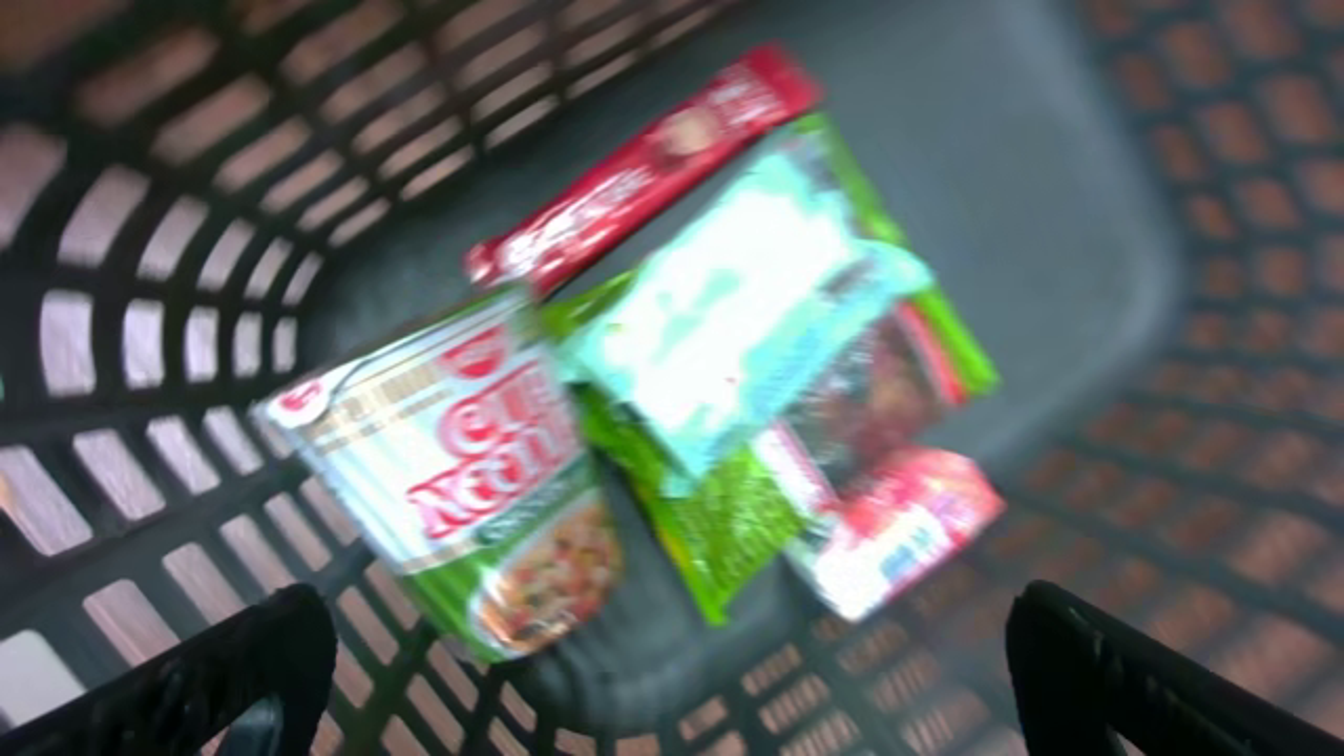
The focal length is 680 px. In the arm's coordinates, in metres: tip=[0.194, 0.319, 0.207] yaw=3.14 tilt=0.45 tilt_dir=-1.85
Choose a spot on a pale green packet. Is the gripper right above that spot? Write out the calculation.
Pale green packet: at (725, 526)
Where the gripper would land: (612, 457)
Gap right in the image ≈ 0.044 m
Gap up in the image ≈ -0.027 m
Image right, in the arm's axes = (cos(yaw), sin(yaw)) = (cos(3.14), sin(3.14)) = (-1.000, 0.002)
Image up, in the arm's axes = (-sin(yaw), cos(yaw)) = (-0.002, -1.000)
Move = gap right × image right + gap up × image up = 0.044 × (-1.000, 0.002) + (-0.027) × (-0.002, -1.000) = (-0.044, 0.027) m
New position = tip + move = (0.194, 0.319) + (-0.044, 0.027) = (0.150, 0.346) m
Length of the move = √((-0.044)² + 0.027²) = 0.052 m
Lined up (within 0.02 m)? 0.052 ≥ 0.02, so no
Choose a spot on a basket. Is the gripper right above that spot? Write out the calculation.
Basket: at (267, 150)
Where the gripper would land: (612, 457)
Gap right in the image ≈ -0.094 m
Gap up in the image ≈ 0.092 m
Image right, in the arm's axes = (cos(yaw), sin(yaw)) = (cos(3.14), sin(3.14)) = (-1.000, 0.002)
Image up, in the arm's axes = (-sin(yaw), cos(yaw)) = (-0.002, -1.000)
Move = gap right × image right + gap up × image up = -0.094 × (-1.000, 0.002) + 0.092 × (-0.002, -1.000) = (0.094, -0.092) m
New position = tip + move = (0.194, 0.319) + (0.094, -0.092) = (0.288, 0.227) m
Length of the move = √(0.094² + (-0.092)²) = 0.132 m
Lined up (within 0.02 m)? 0.132 ≥ 0.02, so no
